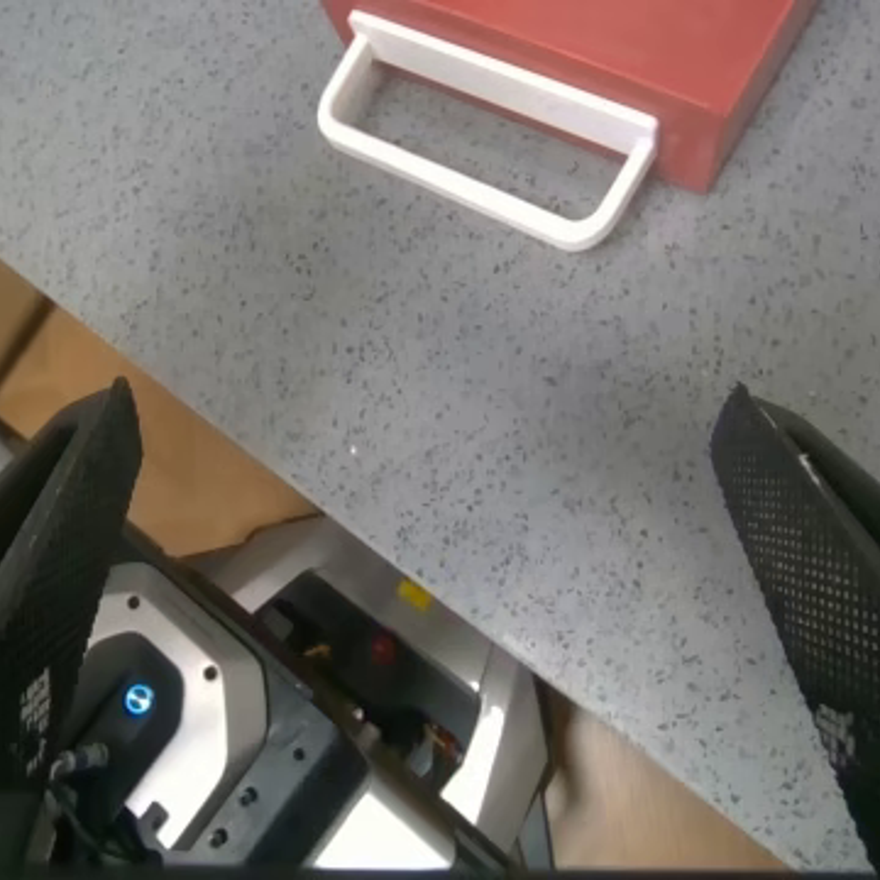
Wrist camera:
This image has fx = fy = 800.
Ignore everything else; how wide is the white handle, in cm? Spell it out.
six centimetres
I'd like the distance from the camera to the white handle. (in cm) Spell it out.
thirty-three centimetres
